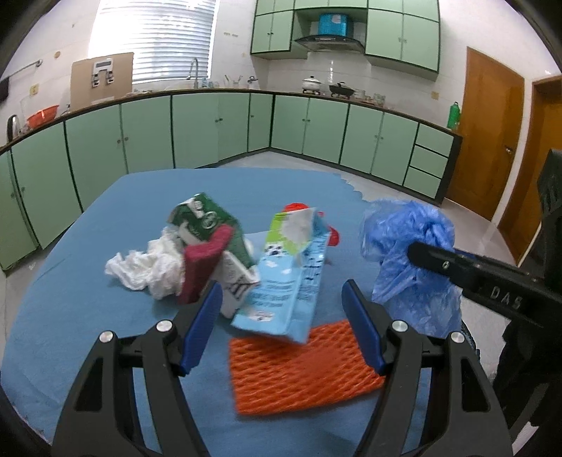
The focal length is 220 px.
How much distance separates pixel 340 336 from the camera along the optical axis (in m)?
0.16

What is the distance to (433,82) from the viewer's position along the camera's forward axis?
5.091ft

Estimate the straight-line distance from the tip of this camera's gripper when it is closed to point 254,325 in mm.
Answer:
39

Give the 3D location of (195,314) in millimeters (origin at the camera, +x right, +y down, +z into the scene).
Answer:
(-38, 35, 82)

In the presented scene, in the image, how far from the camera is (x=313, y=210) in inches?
7.37

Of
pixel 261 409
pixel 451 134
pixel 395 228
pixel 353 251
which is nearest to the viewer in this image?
pixel 261 409

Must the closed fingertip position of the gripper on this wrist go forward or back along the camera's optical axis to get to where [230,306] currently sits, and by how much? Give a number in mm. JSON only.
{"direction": "forward", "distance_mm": 28}

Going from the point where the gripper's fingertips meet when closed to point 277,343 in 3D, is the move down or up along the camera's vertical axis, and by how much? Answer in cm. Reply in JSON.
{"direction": "down", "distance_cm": 4.9}

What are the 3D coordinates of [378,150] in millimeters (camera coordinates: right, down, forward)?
(936, -787, 1876)

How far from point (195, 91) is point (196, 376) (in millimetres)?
1879

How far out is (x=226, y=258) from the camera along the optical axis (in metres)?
0.15

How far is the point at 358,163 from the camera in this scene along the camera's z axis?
2.06 meters

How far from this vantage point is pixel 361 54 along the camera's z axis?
5.991 ft

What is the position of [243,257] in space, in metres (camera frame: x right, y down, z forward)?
(-0.030, 0.020, 0.161)

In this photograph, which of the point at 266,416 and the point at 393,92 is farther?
the point at 393,92

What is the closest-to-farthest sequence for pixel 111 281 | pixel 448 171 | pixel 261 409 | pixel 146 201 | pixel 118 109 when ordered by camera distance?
pixel 261 409 → pixel 111 281 → pixel 146 201 → pixel 118 109 → pixel 448 171

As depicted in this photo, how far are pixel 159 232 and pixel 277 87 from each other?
10.275 feet

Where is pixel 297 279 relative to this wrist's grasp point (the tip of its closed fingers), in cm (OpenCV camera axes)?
(1.1, 0.2, 3.1)

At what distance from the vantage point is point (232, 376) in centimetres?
12.3

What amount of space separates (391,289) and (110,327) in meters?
0.24

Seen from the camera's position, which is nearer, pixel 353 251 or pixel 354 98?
pixel 353 251

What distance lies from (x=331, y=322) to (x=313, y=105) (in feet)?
7.67

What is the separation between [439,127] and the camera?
1423mm

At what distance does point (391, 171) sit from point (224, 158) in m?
1.66

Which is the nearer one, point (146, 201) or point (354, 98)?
point (146, 201)

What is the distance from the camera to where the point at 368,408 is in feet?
0.37

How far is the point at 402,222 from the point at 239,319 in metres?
0.14
